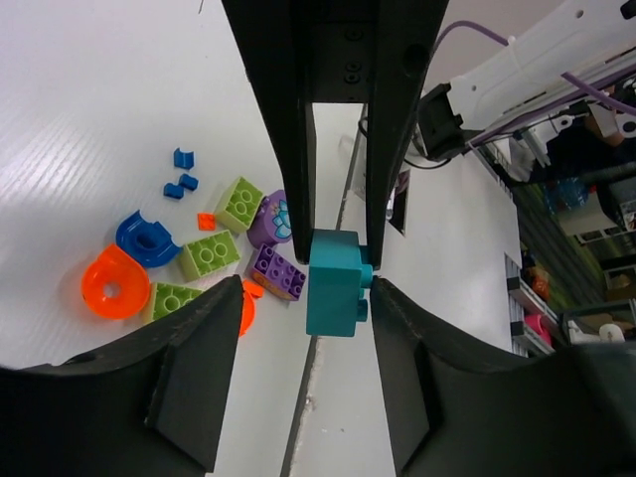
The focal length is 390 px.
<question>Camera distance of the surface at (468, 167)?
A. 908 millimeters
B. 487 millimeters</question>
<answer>A</answer>
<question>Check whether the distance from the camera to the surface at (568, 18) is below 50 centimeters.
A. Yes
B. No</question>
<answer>A</answer>
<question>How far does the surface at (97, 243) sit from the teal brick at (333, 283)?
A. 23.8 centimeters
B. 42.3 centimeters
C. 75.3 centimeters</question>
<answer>A</answer>
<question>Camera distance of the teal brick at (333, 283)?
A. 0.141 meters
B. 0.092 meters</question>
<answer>A</answer>
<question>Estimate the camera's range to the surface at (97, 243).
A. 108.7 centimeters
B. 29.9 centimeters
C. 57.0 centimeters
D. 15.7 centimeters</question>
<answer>B</answer>
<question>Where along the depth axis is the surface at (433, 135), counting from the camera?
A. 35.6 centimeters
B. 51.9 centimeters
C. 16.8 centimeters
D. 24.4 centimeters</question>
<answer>B</answer>
